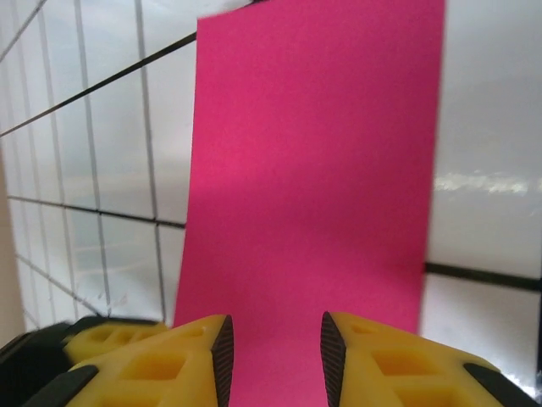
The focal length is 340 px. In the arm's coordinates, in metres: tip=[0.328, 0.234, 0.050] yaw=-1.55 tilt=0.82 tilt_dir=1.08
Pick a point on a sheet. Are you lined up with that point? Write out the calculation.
Sheet: at (313, 170)
Going straight down, the gripper lands at: (353, 291)
Gap right in the picture ≈ -0.016 m
Gap up in the picture ≈ 0.045 m
Picture right, in the arm's axes = (cos(yaw), sin(yaw)) = (cos(-1.55), sin(-1.55)) = (0.021, -1.000)
Picture up, in the arm's axes = (-sin(yaw), cos(yaw)) = (1.000, 0.021)
Move = gap right * picture right + gap up * picture up = -0.016 * (0.021, -1.000) + 0.045 * (1.000, 0.021) = (0.045, 0.017) m
Goal = tip + move = (0.328, 0.234) + (0.045, 0.017) = (0.373, 0.251) m
Length of the move = sqrt(0.045^2 + 0.017^2) = 0.048 m
Lined up (within 0.02 m)? 0.048 >= 0.02, so no
